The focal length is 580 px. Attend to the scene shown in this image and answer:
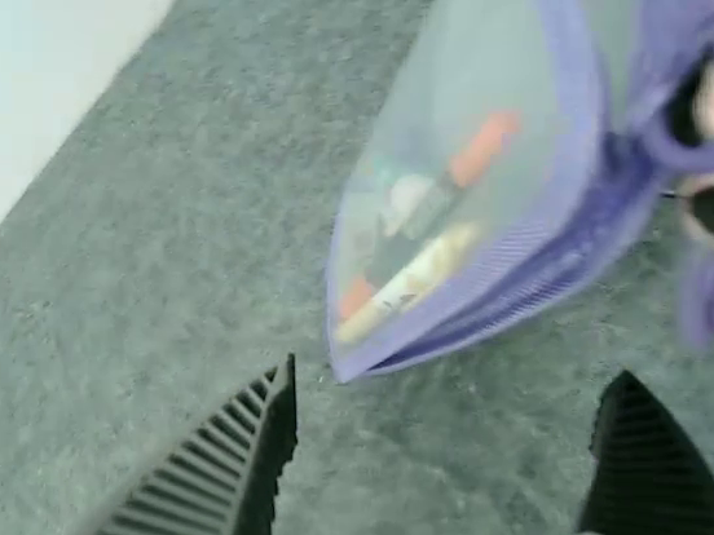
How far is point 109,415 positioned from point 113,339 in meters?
0.049

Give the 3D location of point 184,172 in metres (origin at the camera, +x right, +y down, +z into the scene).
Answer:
(-0.120, -0.066, 0.405)

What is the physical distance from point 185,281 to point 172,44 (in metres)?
0.226

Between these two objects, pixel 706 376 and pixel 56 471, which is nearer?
pixel 706 376

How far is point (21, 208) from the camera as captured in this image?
456 millimetres

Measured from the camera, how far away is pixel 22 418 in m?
0.360

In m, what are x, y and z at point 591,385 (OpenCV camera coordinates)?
(0.100, 0.051, 0.253)

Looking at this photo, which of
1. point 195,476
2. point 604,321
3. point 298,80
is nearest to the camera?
point 195,476

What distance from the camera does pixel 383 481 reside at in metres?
0.266

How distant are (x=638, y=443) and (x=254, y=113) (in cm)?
35.9

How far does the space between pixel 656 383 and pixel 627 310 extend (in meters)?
0.033

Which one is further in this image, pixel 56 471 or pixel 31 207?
pixel 31 207

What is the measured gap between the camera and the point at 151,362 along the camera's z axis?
1.124 ft

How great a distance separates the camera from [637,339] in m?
0.254

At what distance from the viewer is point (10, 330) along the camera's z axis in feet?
1.309

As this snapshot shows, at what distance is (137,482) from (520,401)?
20.5 centimetres

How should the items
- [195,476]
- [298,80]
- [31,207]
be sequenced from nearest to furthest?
[195,476]
[298,80]
[31,207]

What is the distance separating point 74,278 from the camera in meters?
0.399

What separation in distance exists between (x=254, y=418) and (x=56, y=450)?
0.298 m

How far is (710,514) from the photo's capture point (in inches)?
3.09

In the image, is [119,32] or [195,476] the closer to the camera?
[195,476]

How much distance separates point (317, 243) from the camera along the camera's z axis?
13.28 inches

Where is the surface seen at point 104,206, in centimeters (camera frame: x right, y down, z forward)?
(-18.3, -4.5, 42.1)
